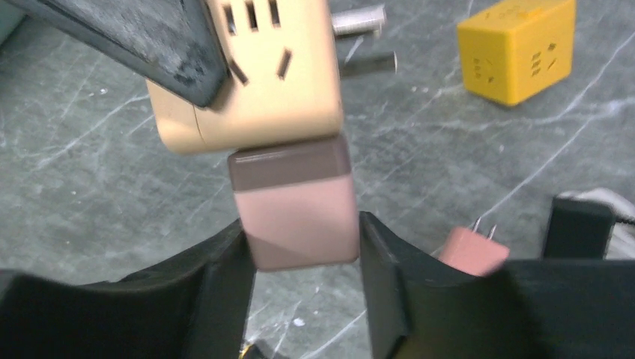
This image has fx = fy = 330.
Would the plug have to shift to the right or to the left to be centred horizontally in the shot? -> left
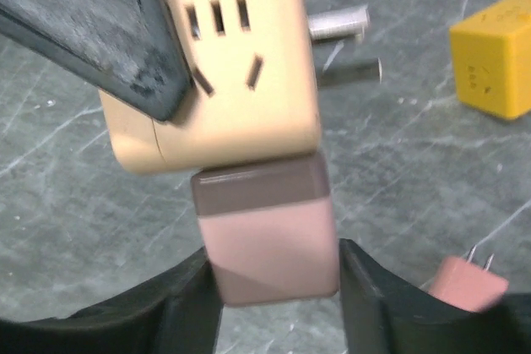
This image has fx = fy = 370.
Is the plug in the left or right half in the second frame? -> right
